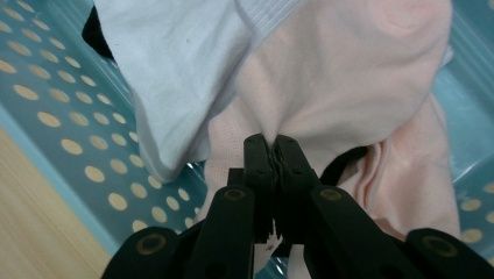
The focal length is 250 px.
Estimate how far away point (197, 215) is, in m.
0.143
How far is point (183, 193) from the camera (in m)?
0.151
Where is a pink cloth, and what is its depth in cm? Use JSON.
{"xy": [334, 78], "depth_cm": 10.4}
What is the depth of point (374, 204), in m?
0.130
